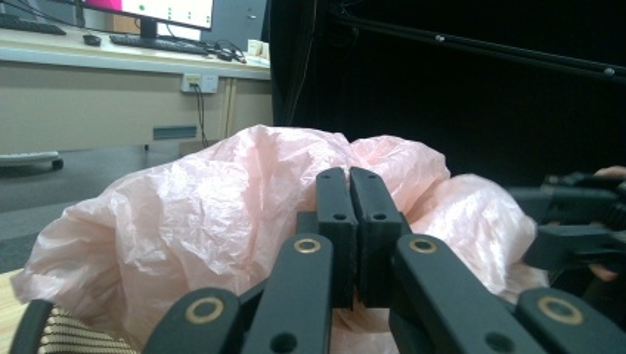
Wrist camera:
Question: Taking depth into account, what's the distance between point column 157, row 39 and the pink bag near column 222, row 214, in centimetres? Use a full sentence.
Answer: The vector from point column 157, row 39 to the pink bag near column 222, row 214 has a length of 188.9 centimetres.

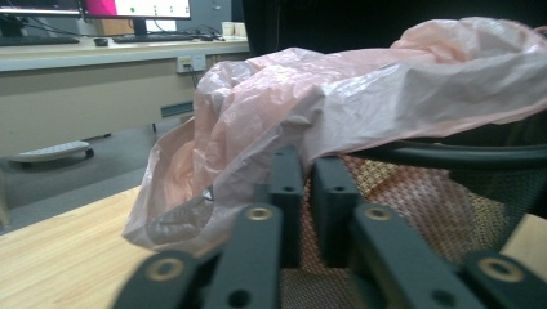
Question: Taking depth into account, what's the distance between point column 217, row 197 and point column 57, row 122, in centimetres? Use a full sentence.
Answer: The vector from point column 217, row 197 to point column 57, row 122 has a length of 150.6 centimetres.

